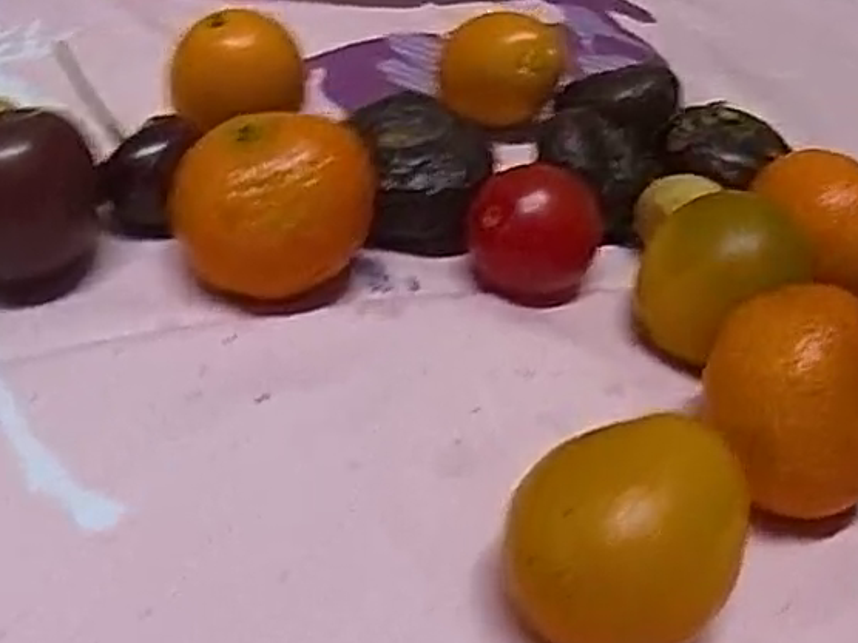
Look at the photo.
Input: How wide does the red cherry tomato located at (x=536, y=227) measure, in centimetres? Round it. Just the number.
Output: 3
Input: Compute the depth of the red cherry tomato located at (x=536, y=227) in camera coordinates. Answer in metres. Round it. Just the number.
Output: 0.20
